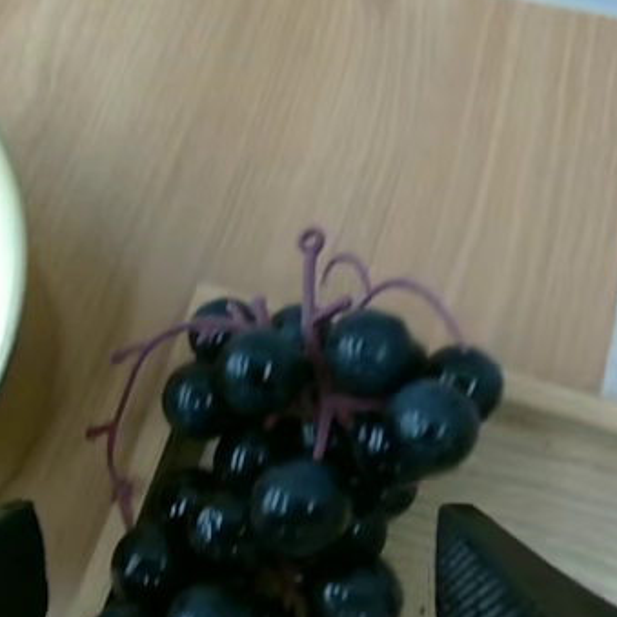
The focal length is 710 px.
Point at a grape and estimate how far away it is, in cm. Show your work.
Position in the image: (297, 501)
Opposite edges: (250, 509), (352, 509)
Apparent size = 352 − 250 = 102 px
True size ≈ 2.1 cm
Distance from the camera = focal length × true size ÷ apparent size = 710 × 2.1 ÷ 102 = 14.6 cm
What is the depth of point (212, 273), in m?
0.235
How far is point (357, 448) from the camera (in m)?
0.163
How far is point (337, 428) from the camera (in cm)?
17.0
